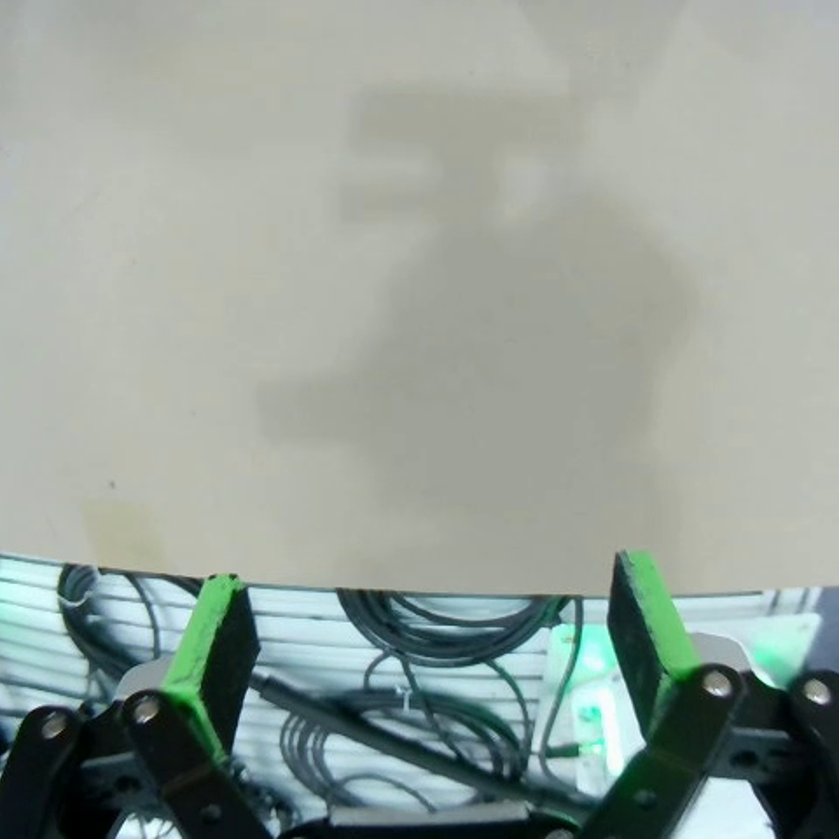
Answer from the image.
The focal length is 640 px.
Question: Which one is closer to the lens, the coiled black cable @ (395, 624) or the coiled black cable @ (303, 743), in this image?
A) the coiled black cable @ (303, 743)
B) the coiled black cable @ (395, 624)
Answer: B)

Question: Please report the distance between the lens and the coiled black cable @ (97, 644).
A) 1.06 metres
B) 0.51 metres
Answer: B)

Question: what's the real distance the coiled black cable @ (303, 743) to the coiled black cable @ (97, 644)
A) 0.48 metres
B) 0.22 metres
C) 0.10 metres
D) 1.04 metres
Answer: B)

